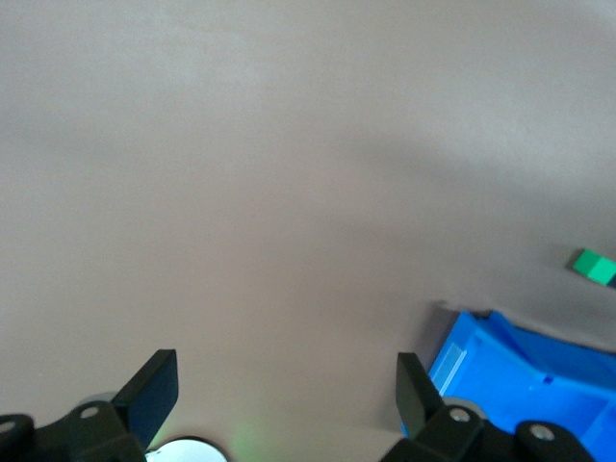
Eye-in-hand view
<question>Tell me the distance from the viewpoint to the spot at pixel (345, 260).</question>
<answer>55.6 cm.</answer>
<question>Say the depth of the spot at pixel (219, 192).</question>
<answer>52.2 cm.</answer>
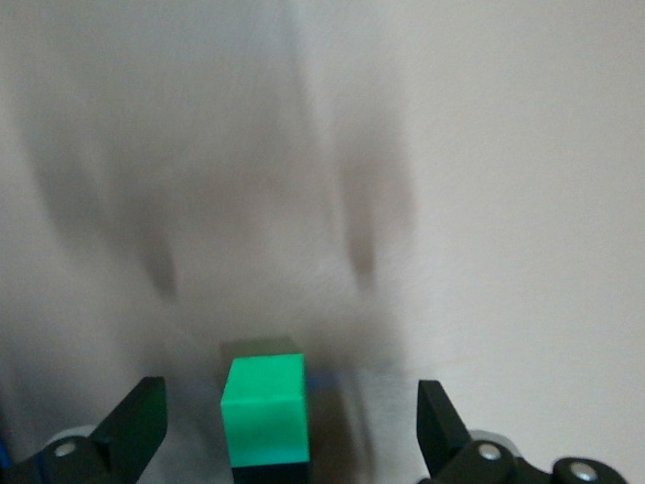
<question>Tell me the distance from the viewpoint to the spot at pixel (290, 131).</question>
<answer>17.1 cm.</answer>
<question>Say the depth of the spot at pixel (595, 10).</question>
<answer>16.3 cm.</answer>
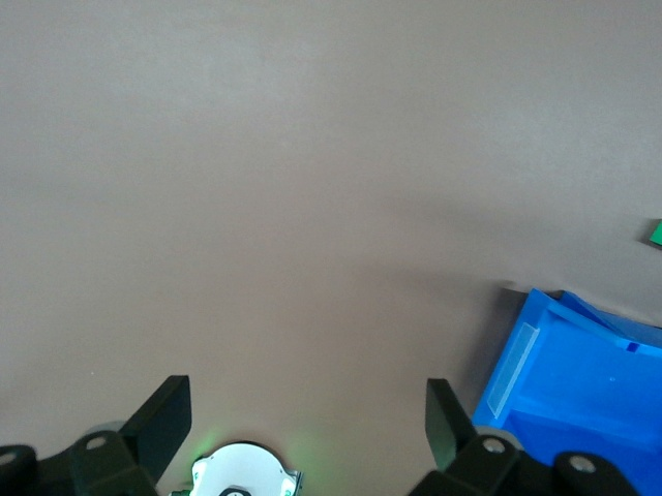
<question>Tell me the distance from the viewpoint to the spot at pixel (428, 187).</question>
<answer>55.4 cm.</answer>
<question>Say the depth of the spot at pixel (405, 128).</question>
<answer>53.3 cm.</answer>
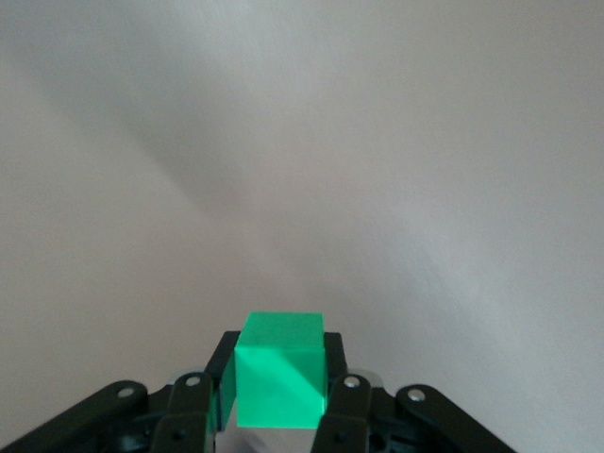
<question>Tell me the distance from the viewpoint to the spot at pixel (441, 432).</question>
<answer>9.3 cm.</answer>
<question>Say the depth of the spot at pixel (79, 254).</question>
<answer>30.0 cm.</answer>
